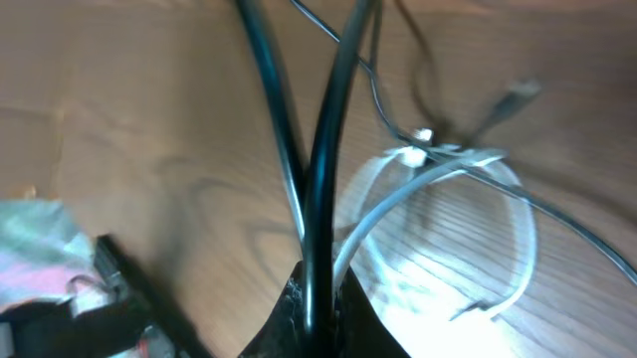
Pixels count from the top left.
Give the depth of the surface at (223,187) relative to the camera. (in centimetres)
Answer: Approximately 36 cm.
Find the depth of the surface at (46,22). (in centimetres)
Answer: Looks like 68 cm.
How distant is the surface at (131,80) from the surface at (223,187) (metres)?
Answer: Approximately 0.30 m.
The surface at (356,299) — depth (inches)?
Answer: I'd estimate 3 in.
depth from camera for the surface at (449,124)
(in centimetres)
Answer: About 21 cm.
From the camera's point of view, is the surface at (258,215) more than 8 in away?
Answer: Yes
